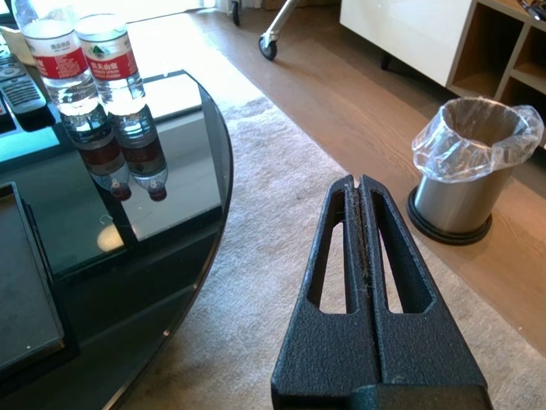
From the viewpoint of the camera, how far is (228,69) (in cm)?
164.0

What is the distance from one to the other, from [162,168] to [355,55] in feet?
4.656

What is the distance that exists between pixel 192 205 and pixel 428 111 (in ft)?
3.939

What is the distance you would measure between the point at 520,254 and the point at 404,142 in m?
0.523

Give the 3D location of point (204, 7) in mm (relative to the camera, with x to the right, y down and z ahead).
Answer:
(-340, -996, 2099)

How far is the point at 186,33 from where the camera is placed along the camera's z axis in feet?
6.091

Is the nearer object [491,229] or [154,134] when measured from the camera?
[154,134]

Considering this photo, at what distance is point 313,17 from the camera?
6.566 ft

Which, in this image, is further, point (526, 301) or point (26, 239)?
point (526, 301)

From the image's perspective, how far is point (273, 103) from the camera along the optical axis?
57.65 inches

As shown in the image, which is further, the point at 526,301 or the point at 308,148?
the point at 308,148

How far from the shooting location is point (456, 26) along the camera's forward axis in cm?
120.6

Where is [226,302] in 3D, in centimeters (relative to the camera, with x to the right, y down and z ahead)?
(-10.3, 21.8, 91.6)

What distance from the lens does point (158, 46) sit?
176.7 centimetres

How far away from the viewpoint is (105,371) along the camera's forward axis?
0.371 meters

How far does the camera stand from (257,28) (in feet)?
6.247

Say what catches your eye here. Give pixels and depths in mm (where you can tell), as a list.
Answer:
- glass table (173, 186)
- rug (259, 260): 990 mm

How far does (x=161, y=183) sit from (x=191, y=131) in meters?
0.109
